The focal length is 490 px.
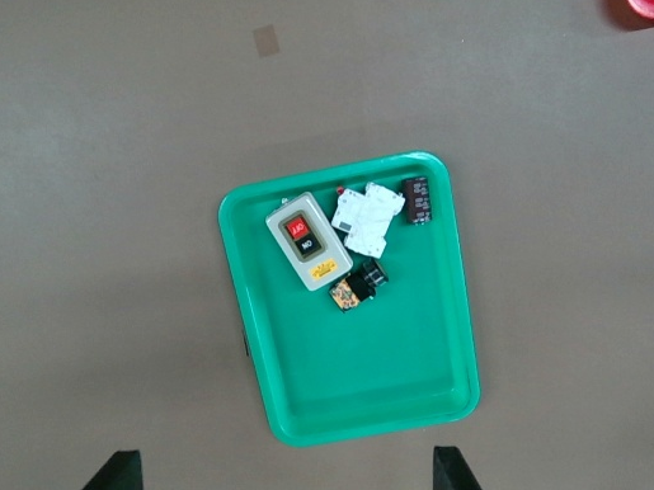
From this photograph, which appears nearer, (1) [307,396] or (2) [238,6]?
(2) [238,6]

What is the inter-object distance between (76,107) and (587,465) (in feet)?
2.57

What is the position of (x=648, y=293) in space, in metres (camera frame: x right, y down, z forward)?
(0.393, 0.060, 0.599)

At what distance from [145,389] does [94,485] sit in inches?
21.77

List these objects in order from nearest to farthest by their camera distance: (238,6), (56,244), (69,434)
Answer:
(238,6)
(56,244)
(69,434)

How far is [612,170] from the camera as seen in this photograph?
22.56 inches

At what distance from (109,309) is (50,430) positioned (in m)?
0.20

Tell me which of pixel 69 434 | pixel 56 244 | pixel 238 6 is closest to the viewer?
pixel 238 6

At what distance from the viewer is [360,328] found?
608 millimetres

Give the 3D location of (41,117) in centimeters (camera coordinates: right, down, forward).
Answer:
(-33.1, -14.7, 57.0)

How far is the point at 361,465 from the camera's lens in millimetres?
646

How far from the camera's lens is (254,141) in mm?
572

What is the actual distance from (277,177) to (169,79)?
0.531 ft

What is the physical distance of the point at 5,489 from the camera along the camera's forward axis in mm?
663

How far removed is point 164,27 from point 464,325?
0.48 m

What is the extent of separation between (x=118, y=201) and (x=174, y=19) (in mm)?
215

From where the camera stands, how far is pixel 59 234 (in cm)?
59.5

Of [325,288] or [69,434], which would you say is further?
[69,434]

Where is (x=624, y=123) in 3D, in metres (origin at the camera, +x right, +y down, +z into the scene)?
(0.336, -0.136, 0.564)

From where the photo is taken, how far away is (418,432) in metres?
0.64

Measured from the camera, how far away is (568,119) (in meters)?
0.56

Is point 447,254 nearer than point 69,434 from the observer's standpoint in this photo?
Yes

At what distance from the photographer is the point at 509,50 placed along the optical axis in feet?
1.81
